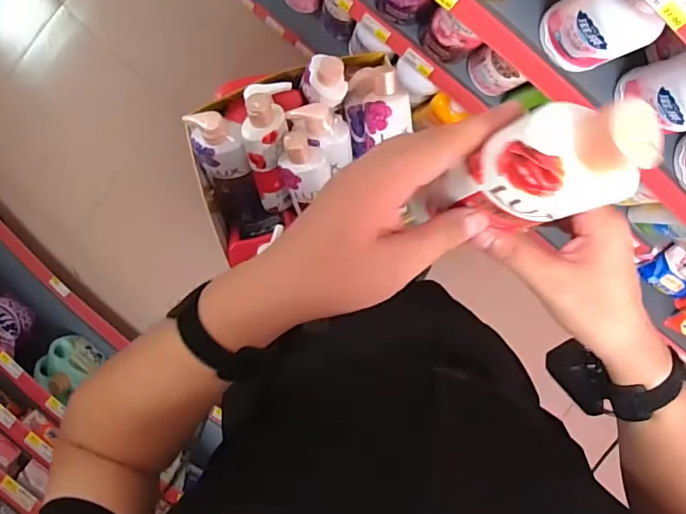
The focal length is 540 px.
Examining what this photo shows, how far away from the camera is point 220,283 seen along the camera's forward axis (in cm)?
30.8

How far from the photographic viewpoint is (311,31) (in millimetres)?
1220

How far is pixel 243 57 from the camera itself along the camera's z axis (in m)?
1.25

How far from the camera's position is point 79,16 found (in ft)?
4.36

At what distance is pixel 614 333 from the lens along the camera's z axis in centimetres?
31.5

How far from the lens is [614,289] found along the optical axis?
308mm

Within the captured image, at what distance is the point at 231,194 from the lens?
80.7 centimetres

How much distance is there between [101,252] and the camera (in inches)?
55.93

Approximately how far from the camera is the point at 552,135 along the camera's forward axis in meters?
0.23
